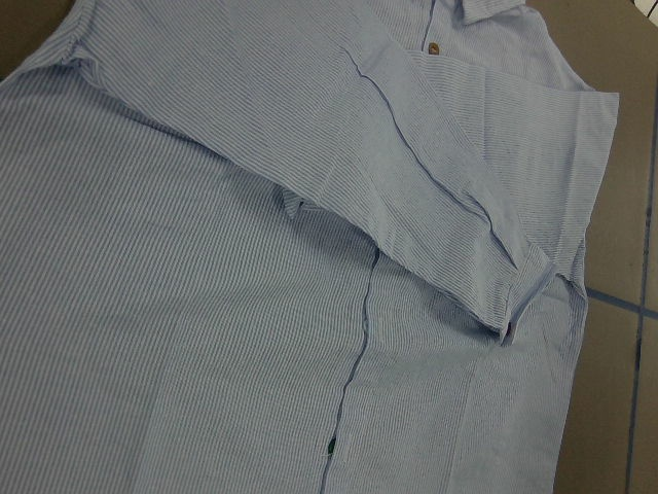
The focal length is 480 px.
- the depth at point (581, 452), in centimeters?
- Point (581, 452) is at a depth of 52.1cm.
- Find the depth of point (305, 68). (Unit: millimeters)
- The range from the camera to point (305, 68) is 353mm.
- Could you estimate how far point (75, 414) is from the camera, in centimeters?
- Point (75, 414) is at a depth of 26.5cm.
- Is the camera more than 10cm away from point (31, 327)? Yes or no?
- yes
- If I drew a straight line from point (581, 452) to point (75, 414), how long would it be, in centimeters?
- The Euclidean distance from point (581, 452) to point (75, 414) measures 50.5cm.
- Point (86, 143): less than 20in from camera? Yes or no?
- yes
